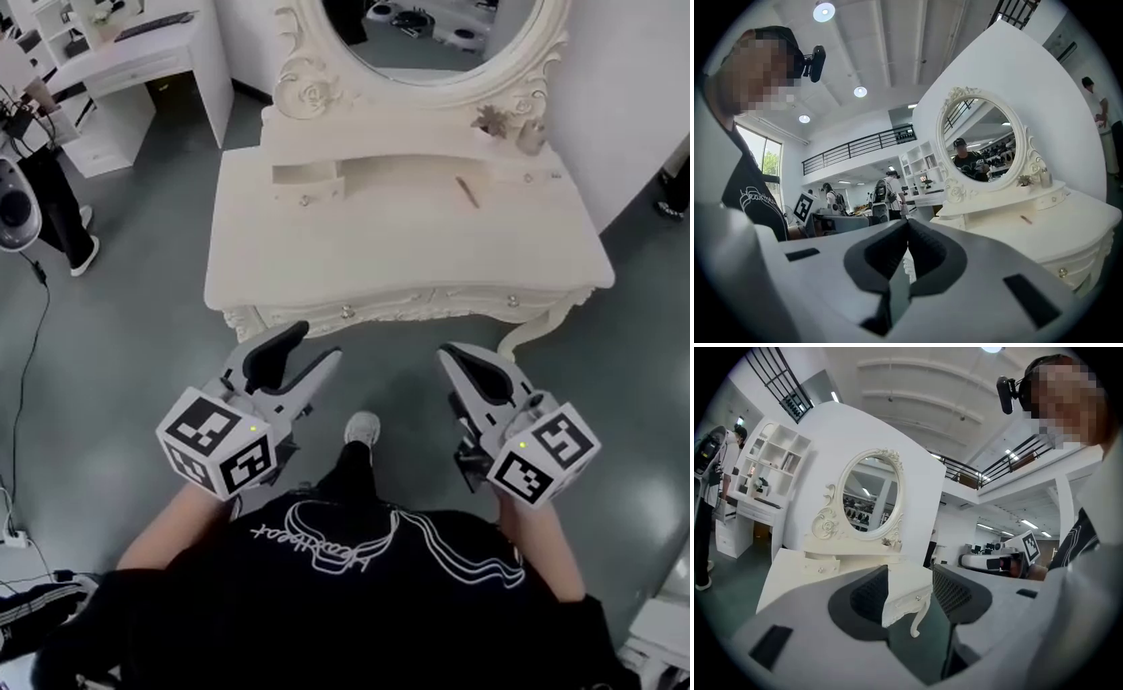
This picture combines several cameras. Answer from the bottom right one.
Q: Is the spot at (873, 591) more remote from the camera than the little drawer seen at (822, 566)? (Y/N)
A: N.
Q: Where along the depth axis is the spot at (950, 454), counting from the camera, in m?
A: 4.466 m.
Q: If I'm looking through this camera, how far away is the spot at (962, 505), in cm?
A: 370.0 cm.
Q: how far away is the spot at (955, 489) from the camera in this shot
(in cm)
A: 292.2 cm.
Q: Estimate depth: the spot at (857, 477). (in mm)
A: 611 mm.
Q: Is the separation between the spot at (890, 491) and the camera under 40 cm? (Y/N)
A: N.
